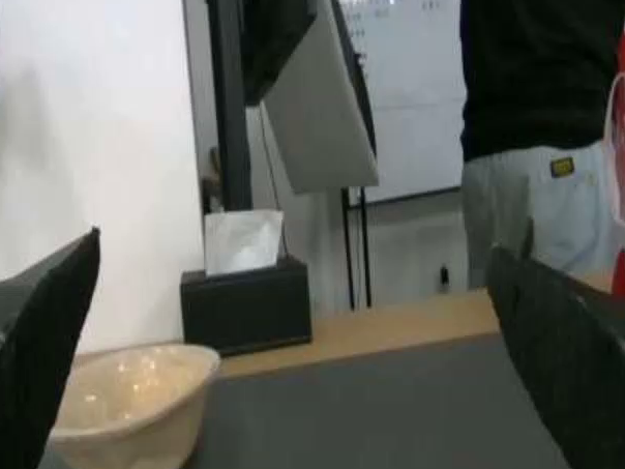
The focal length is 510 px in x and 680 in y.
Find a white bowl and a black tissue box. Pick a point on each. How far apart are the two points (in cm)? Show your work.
White bowl: pixel (127, 424), depth ≈ 39.1 cm
Black tissue box: pixel (248, 311), depth ≈ 77.6 cm
Gap across the image ≈ 10.1 cm
Depth gap = 77.6 - 39.1 = 38.5 cm
Straight-line distance = √(gap across the image² + depth gap²) = √(10.1² + 38.5²) = 39.8 cm
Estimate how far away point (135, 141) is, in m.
0.904
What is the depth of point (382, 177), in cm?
302.4
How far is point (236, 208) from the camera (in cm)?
105.9
